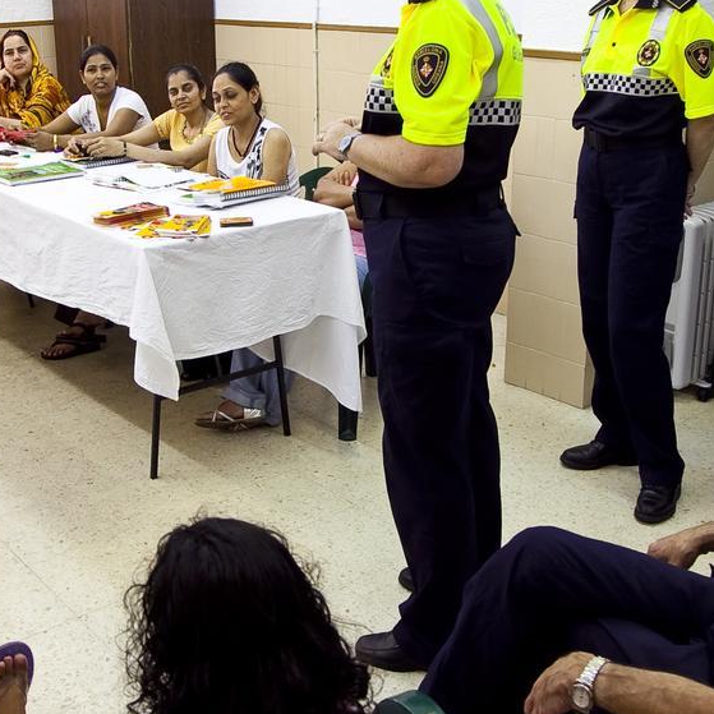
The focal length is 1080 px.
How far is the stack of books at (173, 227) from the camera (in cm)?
321.3
